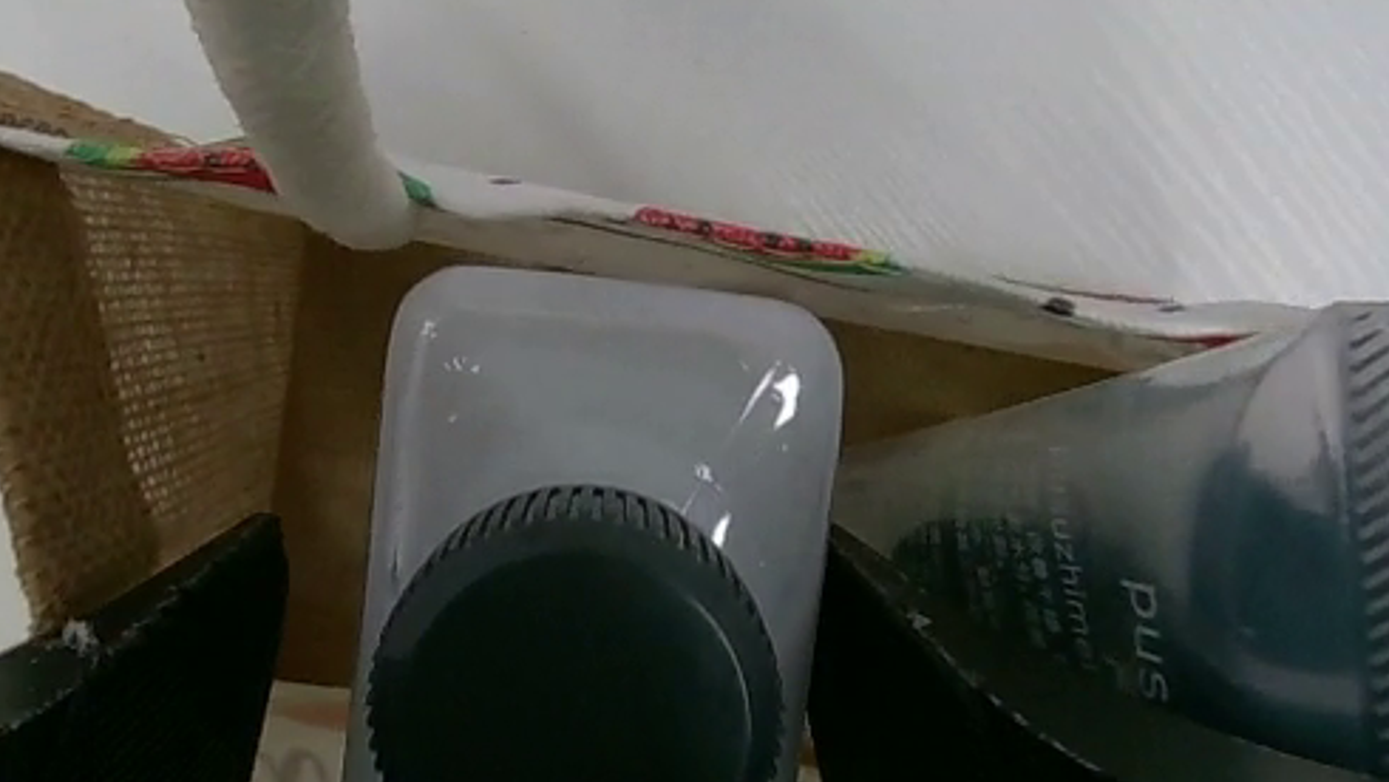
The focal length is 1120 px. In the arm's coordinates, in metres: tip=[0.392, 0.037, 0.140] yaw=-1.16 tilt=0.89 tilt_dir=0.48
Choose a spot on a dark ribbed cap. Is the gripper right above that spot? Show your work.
Dark ribbed cap: pixel (579, 706)
Going straight down, the gripper lands at: (533, 534)
Offset right in the image ≈ 0.010 m
Offset up in the image ≈ -0.007 m
Image right, in the arm's axes = (cos(yaw), sin(yaw)) = (cos(-1.16), sin(-1.16)) = (0.399, -0.917)
Image up, in the arm's axes = (-sin(yaw), cos(yaw)) = (0.917, 0.399)
Move = offset right · image right + offset up · image up = 0.010 · (0.399, -0.917) + (-0.007) · (0.917, 0.399) = (-0.002, -0.012) m
Goal = tip + move = (0.392, 0.037) + (-0.002, -0.012) = (0.390, 0.025) m
Length of the move = √((-0.002)² + (-0.012)²) = 0.012 m
Lined up (within 0.02 m)? 0.012 < 0.02, so yes
